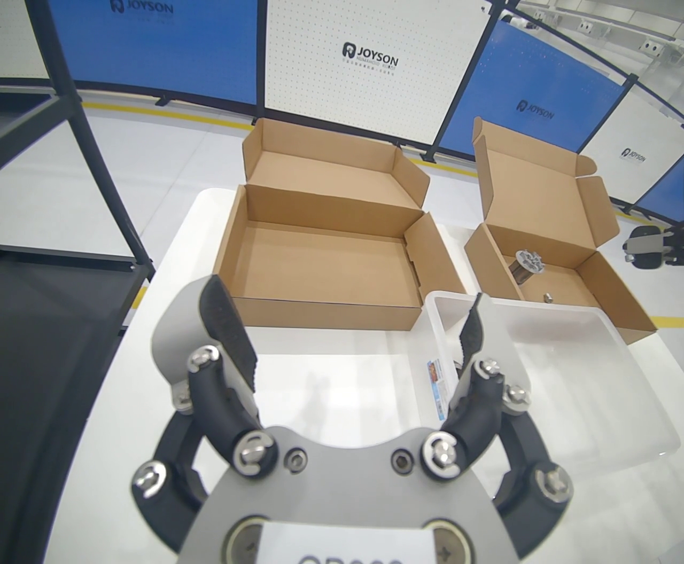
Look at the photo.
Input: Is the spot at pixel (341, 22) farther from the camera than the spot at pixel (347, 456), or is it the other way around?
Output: the spot at pixel (341, 22)
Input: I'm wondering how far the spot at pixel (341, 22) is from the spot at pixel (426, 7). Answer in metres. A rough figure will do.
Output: 0.5 m
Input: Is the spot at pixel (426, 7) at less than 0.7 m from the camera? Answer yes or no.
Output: no
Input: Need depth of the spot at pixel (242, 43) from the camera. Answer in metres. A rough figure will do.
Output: 1.5 m
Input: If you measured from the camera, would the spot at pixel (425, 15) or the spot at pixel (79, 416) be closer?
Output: the spot at pixel (79, 416)
